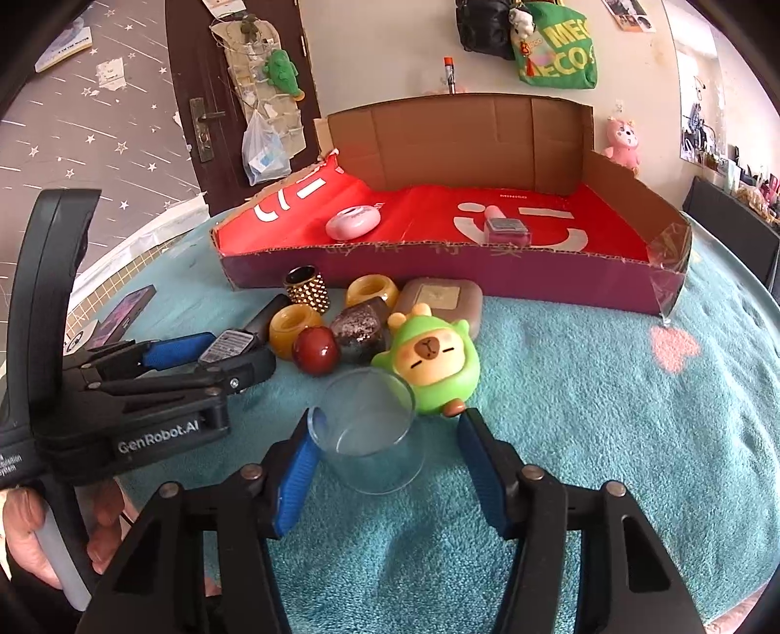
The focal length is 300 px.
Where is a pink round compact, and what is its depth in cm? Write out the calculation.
Position in the image: (350, 223)
Edges: (326, 233), (379, 212)
Span in pixels = √((379 - 326)² + (233 - 212)²) = 57 px
Real span ≈ 5.4 cm
Depth = focal length × real span / span in pixels = 300 × 5.4 / 57 = 28.4 cm
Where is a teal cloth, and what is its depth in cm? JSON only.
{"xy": [575, 388], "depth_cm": 12.5}
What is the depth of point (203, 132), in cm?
69.5
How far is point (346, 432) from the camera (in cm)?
9.5
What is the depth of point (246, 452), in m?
0.125
